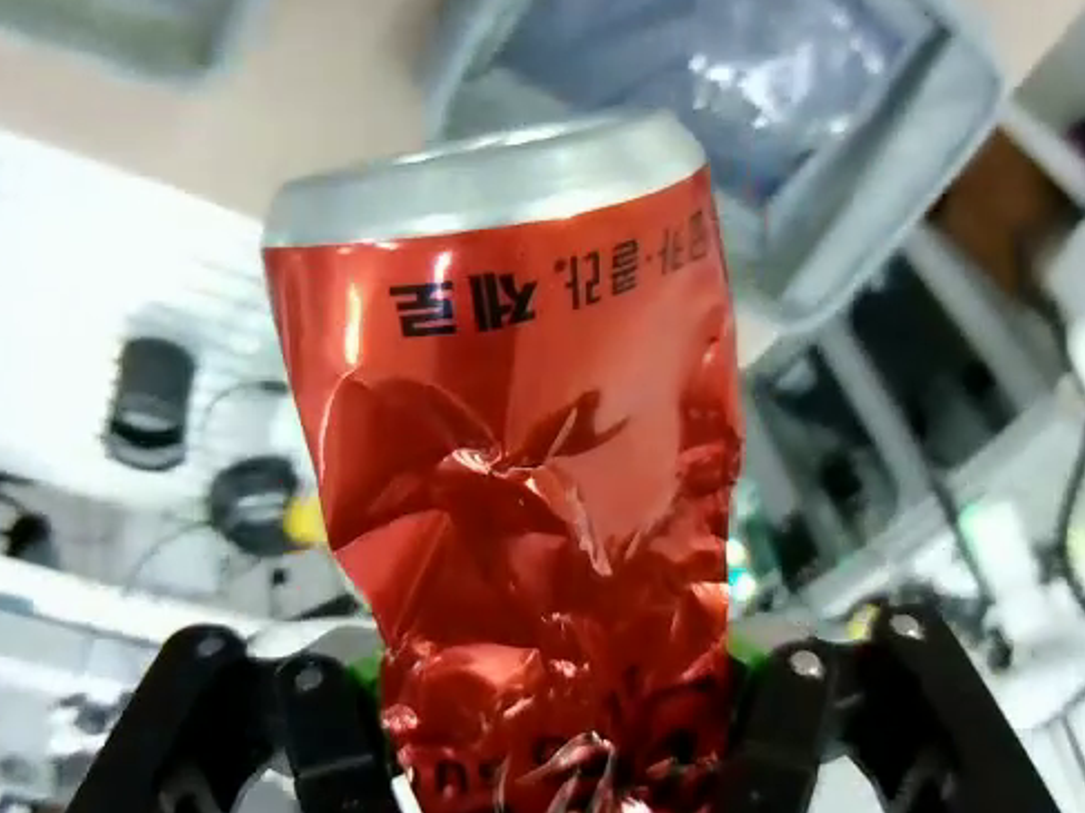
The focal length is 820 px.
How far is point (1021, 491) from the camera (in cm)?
130.0
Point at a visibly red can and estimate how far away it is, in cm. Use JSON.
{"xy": [504, 312], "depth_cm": 8.4}
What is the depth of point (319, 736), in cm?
9.3
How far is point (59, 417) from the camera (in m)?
0.770
